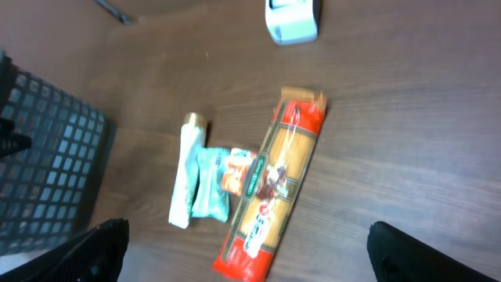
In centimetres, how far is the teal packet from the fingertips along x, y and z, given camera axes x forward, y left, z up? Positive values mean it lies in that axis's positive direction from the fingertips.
33.6, 6.2, -7.8

